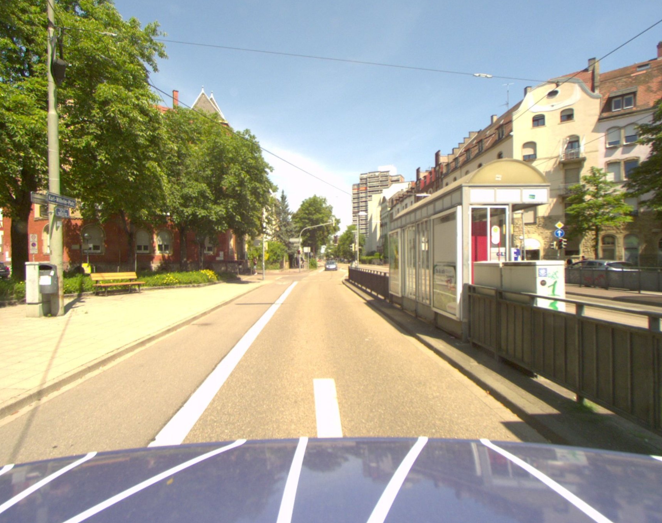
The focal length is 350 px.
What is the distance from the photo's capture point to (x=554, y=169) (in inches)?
1533

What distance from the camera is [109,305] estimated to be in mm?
11234

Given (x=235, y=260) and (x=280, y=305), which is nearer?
(x=280, y=305)

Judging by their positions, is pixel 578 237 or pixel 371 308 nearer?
pixel 371 308

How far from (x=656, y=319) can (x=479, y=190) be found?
25.8 feet

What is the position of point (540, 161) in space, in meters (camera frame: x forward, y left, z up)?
(39.48, -22.10, 10.59)

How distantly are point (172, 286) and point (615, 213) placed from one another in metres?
40.7

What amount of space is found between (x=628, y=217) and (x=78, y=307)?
40.5 metres

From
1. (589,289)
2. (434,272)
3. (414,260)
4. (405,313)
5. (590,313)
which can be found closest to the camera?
(434,272)

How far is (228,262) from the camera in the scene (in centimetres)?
3876

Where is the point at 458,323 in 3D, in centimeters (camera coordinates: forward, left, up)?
(585, -201, -100)

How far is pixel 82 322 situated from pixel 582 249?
43.1 m

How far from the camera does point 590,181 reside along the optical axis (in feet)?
113

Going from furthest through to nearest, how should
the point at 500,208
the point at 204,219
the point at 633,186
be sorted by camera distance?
the point at 633,186, the point at 204,219, the point at 500,208

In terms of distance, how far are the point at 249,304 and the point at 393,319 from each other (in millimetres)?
6206

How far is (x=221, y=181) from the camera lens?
22216mm

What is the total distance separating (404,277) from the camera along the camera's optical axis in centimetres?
954

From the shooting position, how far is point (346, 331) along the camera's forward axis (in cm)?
800

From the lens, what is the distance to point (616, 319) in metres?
9.74

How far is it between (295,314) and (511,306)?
7.10 m

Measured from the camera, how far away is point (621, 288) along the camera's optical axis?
14766mm

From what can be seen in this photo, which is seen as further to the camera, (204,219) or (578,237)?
(578,237)

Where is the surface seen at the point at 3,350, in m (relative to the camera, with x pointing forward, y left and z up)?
(5.68, 5.69, -1.54)
